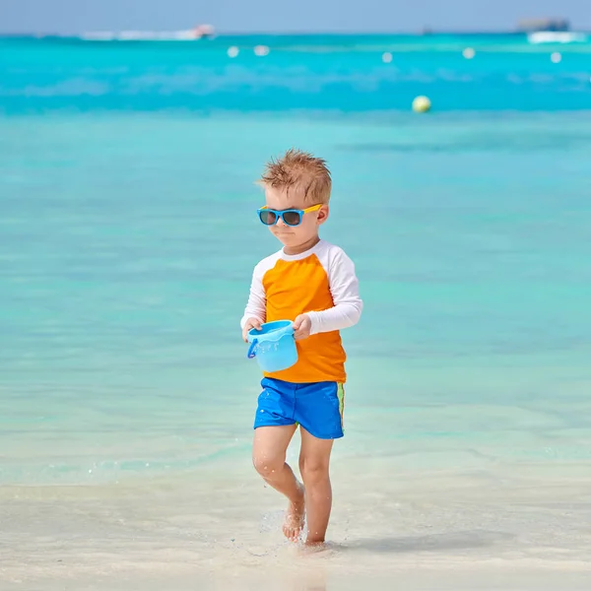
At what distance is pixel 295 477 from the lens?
7.77m

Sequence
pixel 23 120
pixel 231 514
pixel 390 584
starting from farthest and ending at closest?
1. pixel 23 120
2. pixel 231 514
3. pixel 390 584

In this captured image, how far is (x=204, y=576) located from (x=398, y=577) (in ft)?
1.95

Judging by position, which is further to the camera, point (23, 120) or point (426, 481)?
point (23, 120)

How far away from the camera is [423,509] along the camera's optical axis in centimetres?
800

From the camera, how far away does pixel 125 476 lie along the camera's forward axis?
8.72m

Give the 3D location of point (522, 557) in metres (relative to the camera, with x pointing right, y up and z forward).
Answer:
(0.72, -0.83, 6.98)

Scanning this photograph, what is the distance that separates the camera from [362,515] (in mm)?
7907

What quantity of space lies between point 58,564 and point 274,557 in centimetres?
69

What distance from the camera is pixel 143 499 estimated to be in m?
8.23

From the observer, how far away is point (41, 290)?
15.2m

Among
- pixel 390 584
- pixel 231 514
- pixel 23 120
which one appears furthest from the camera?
pixel 23 120

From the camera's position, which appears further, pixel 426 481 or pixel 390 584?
pixel 426 481

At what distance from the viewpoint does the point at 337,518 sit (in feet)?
25.6

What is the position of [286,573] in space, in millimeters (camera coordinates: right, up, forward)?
(-29, -853, 6745)

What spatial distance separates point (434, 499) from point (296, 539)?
116 centimetres

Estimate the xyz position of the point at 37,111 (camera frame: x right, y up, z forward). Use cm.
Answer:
(-603, 430, 5154)

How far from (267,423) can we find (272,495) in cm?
171

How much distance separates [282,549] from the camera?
7.15 metres

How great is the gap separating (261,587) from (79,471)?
7.90 feet

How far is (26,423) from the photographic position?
10000 millimetres

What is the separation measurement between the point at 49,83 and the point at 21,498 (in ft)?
230

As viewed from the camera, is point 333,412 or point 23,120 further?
point 23,120
